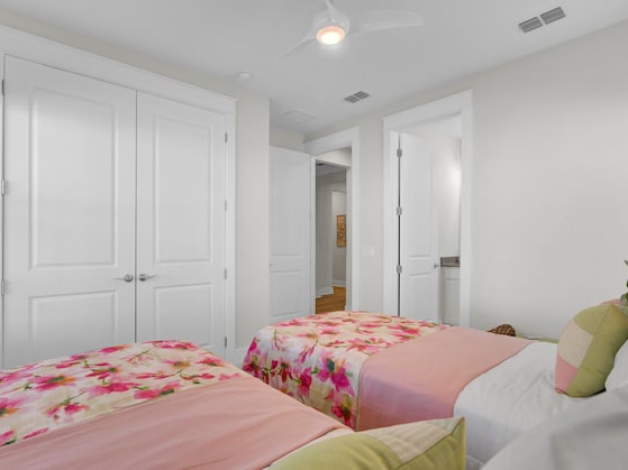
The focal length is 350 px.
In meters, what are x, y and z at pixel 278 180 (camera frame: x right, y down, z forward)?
(-0.47, -0.70, 4.49)

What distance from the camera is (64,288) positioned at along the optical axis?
2.46 metres

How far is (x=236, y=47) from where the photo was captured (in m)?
2.78

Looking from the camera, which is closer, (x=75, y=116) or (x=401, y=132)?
(x=75, y=116)

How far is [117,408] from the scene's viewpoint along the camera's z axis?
40.6 inches

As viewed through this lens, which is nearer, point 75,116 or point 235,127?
point 75,116

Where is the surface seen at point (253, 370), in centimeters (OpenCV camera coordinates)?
(-38, 84, 217)

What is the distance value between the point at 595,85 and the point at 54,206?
4.01 metres

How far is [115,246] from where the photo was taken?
2.70 meters

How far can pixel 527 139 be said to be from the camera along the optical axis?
2998 millimetres

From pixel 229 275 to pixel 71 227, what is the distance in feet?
4.52

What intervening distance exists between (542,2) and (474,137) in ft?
3.74

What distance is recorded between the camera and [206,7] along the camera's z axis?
228 cm

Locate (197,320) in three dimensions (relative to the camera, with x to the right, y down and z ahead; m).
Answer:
(-1.07, 0.78, 3.17)

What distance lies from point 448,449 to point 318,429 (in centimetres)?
39

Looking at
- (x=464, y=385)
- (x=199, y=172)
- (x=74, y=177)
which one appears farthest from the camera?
(x=199, y=172)

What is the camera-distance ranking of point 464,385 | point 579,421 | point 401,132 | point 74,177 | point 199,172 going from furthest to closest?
point 401,132 → point 199,172 → point 74,177 → point 464,385 → point 579,421

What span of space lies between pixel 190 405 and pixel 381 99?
3.55 metres

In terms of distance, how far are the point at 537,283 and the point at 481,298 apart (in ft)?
1.55

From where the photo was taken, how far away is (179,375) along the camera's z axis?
1318 mm

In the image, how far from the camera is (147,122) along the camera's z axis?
2.88 meters

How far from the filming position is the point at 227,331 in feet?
11.0

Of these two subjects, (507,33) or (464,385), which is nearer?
(464,385)
